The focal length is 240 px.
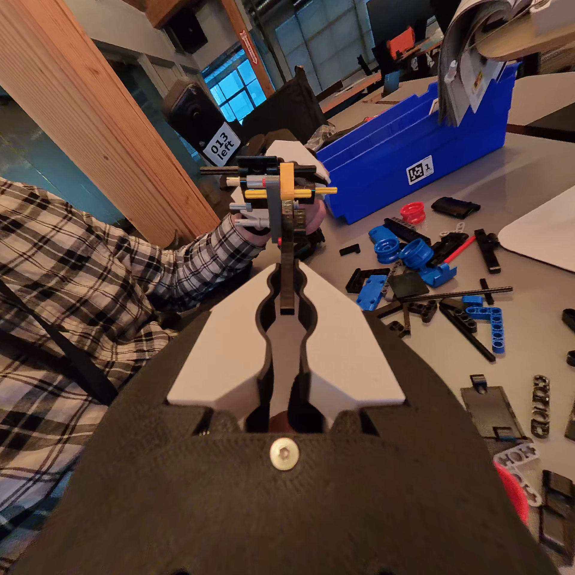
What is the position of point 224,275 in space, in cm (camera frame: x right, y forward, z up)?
(-12.0, 46.0, 2.4)

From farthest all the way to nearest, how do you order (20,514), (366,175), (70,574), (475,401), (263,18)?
(263,18) > (366,175) > (20,514) > (475,401) > (70,574)

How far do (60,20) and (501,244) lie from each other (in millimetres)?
951

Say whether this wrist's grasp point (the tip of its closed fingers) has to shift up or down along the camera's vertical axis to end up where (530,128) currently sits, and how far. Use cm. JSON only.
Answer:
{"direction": "up", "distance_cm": 24.0}

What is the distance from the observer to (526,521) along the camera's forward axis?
0.109 metres

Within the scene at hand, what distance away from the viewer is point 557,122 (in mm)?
357

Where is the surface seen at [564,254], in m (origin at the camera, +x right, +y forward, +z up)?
(0.237, 0.207, 0.029)

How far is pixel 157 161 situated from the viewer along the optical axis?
0.676 metres

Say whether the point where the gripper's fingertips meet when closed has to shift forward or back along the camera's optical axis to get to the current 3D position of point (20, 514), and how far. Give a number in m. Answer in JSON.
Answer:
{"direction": "forward", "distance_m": 0.050}

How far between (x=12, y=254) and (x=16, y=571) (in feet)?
1.130

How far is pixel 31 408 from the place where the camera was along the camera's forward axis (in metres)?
0.214

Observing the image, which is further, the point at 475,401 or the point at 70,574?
the point at 475,401

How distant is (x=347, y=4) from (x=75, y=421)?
766.9cm

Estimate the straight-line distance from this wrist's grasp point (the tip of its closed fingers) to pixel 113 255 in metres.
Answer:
0.370

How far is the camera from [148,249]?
44.6cm

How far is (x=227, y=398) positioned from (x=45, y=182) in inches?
131.59

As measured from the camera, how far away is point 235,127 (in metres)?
2.351

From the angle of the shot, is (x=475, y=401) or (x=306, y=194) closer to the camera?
(x=306, y=194)

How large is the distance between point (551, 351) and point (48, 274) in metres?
0.478

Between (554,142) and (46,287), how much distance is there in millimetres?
667

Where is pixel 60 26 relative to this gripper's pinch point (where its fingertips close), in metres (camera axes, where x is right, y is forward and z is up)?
(-0.500, 0.379, 0.560)

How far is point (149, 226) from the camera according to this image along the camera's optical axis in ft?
2.399

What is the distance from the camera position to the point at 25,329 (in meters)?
0.232

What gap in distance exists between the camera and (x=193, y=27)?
4465mm

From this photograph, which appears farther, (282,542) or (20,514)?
(20,514)

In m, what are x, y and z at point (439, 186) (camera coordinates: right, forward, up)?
(0.244, 0.387, 0.162)

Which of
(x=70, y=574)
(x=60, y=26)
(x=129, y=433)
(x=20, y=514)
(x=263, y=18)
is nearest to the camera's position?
(x=70, y=574)
